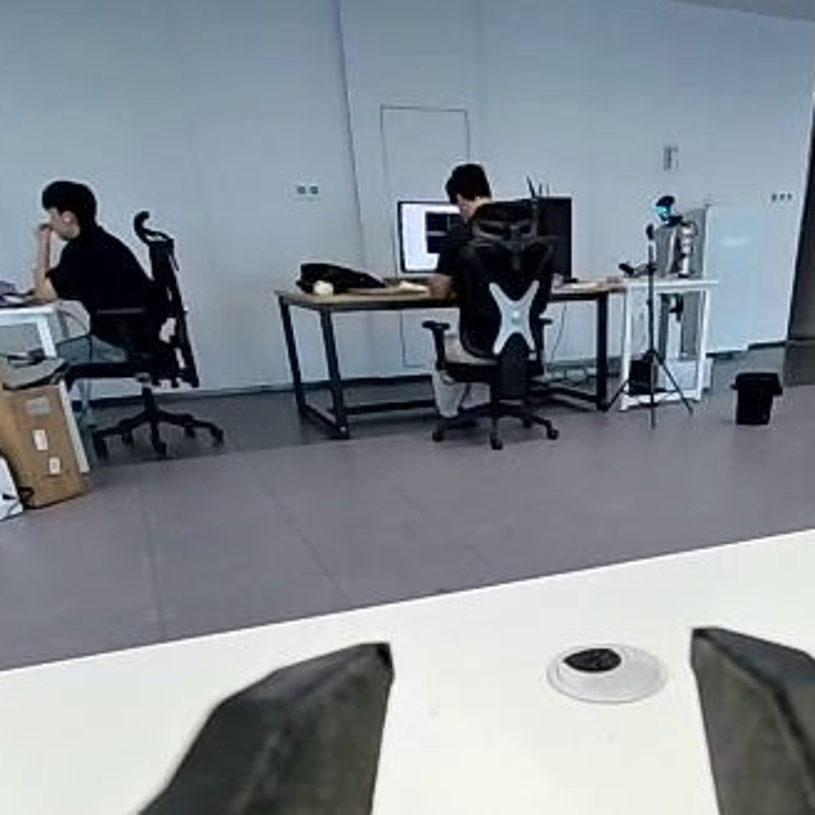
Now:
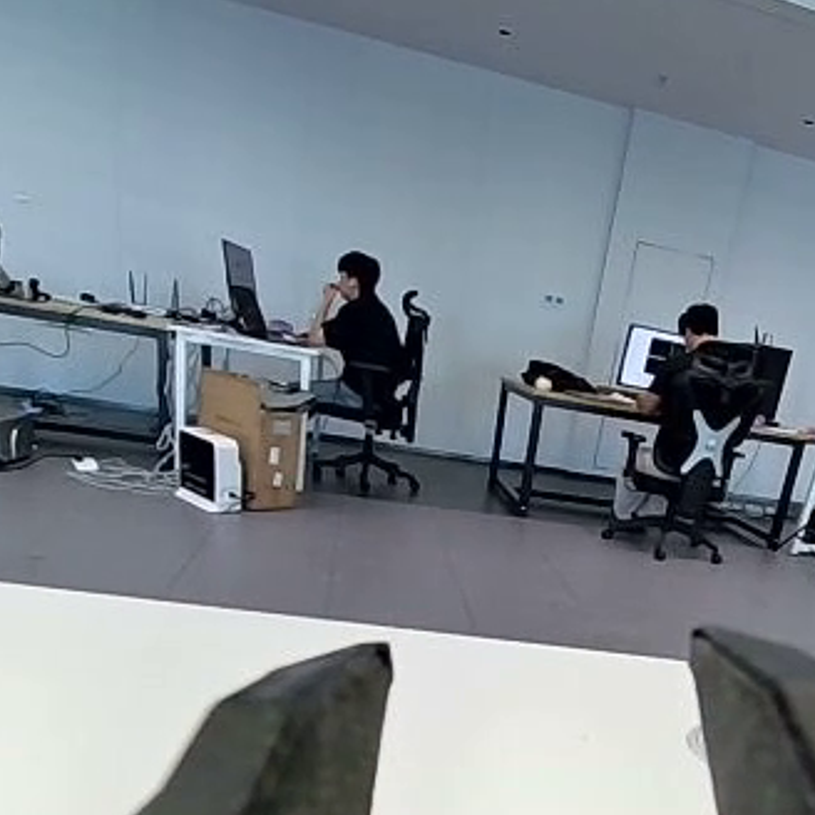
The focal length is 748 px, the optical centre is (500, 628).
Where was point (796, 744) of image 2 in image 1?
on the gripper
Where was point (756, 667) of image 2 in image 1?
on the gripper
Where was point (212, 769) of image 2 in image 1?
on the gripper
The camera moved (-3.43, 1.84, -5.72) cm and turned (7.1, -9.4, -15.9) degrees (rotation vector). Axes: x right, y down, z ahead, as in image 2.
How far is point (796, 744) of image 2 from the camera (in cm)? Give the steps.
Match in image 1: it moves with the camera, so can't triangulate
Estimated depth ≈ 6.8 cm
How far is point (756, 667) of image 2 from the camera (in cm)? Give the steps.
Match in image 1: it moves with the camera, so can't triangulate
Estimated depth ≈ 7.7 cm
